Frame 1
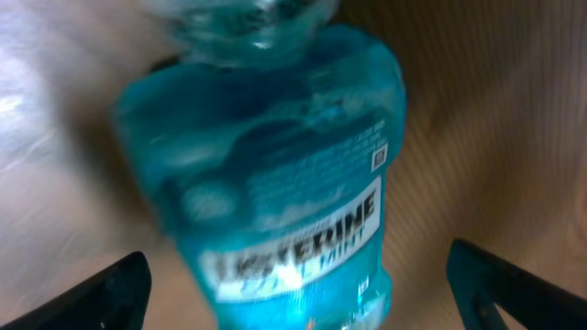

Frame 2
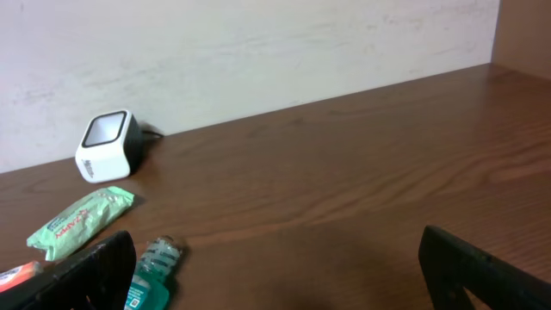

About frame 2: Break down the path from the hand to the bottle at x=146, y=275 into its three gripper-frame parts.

Left 121 millimeters, down 144 millimeters, forward 119 millimeters

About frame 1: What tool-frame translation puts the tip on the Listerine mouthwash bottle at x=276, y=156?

Left 4 millimeters, up 40 millimeters, forward 0 millimeters

